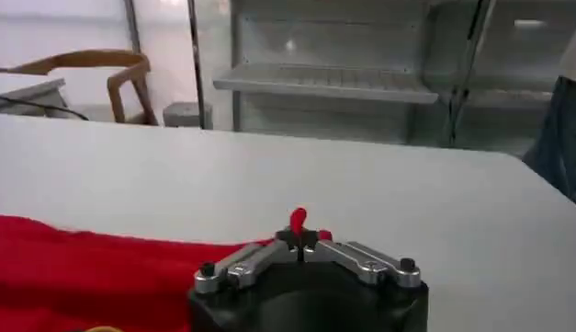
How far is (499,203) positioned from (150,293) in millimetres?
429

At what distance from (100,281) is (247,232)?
0.471 feet

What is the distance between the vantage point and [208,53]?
1202 mm

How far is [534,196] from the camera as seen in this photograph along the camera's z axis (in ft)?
1.379

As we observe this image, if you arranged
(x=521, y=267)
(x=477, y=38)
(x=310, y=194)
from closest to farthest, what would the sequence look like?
(x=521, y=267)
(x=310, y=194)
(x=477, y=38)

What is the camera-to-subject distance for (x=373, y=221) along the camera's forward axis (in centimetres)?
36.2

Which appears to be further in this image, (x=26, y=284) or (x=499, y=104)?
(x=499, y=104)

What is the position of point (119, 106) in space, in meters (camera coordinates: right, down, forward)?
(-0.766, -0.271, 1.386)

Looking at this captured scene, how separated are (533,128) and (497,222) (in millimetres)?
1002

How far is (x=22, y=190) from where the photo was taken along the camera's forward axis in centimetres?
39.9

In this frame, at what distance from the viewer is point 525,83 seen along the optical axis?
1.054 metres

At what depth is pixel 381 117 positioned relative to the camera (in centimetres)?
154.7

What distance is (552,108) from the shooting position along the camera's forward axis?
1024 millimetres

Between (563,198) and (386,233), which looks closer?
(386,233)

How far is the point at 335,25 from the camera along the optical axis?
1.421 m

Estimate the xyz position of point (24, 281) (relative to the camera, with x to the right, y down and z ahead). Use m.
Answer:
(-0.221, 0.097, 0.252)

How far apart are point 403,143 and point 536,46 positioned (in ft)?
2.238

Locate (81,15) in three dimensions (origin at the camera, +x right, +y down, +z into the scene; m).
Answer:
(-1.246, -0.906, 1.839)

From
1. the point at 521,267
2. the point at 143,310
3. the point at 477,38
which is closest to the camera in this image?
the point at 143,310

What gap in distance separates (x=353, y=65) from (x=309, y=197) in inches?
48.93

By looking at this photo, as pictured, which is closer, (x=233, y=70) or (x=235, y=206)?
(x=235, y=206)

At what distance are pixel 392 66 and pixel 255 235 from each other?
136.7 centimetres

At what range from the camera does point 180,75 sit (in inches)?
74.37
